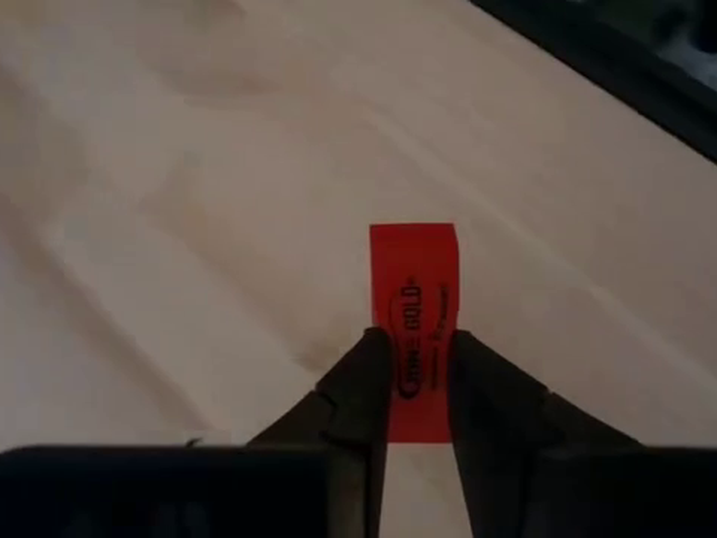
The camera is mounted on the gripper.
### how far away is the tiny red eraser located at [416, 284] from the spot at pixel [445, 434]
3.2 cm.

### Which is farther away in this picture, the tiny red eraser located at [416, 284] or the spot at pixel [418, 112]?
The spot at pixel [418, 112].

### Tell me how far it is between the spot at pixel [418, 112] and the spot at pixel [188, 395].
14.6 cm.

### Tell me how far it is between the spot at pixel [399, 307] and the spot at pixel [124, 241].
15.9 cm.

